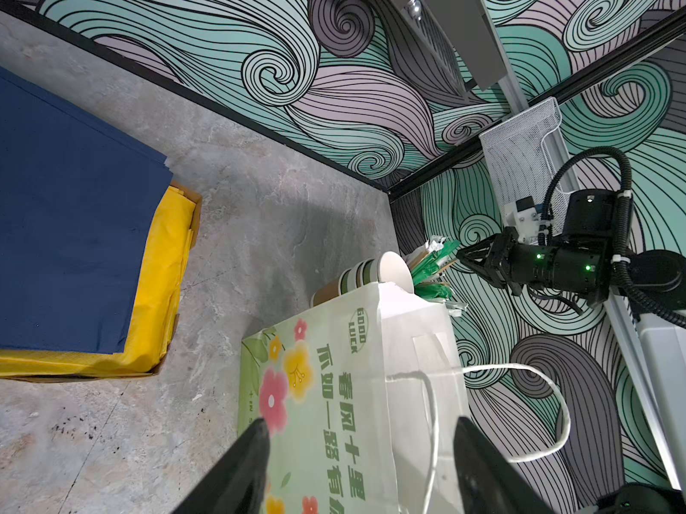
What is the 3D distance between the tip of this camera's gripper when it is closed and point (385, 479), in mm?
141

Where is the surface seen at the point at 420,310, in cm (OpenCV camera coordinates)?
(8.5, 5.5, 30.5)

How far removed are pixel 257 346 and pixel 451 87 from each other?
0.60 meters

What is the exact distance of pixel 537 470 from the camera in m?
0.59

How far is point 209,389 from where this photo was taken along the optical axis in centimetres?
37.1

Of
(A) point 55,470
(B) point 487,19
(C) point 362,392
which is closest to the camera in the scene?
(C) point 362,392

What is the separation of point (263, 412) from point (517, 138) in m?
0.68

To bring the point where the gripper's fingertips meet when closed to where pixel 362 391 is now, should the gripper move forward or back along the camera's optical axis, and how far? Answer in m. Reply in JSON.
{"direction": "forward", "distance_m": 0.133}

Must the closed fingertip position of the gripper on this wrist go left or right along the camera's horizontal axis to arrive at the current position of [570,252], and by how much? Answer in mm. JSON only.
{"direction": "right", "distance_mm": 295}

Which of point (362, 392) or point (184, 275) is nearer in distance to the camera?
point (362, 392)

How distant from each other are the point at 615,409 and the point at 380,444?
24.04 inches

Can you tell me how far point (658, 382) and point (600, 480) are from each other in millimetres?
417

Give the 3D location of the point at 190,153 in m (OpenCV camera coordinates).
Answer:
(-0.231, -0.146, 0.460)

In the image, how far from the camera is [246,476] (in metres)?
0.07

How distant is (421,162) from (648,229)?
0.52m

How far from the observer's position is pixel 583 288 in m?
0.35

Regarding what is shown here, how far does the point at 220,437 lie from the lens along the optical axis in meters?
0.36

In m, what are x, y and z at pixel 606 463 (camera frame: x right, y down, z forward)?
(0.514, 0.375, 0.515)

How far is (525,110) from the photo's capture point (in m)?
0.63

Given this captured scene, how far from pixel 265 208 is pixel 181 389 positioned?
0.29 meters

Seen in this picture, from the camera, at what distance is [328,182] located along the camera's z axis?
2.231 ft

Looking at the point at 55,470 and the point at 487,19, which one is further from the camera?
the point at 487,19

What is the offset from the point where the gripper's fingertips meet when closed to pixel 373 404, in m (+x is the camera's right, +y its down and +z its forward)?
(0.018, 0.050, 0.120)

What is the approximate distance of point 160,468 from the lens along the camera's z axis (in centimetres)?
31.6

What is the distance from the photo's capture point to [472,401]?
703 mm

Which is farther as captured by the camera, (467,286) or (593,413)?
(467,286)

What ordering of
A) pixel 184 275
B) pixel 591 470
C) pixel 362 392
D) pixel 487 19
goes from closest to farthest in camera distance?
pixel 362 392
pixel 487 19
pixel 184 275
pixel 591 470
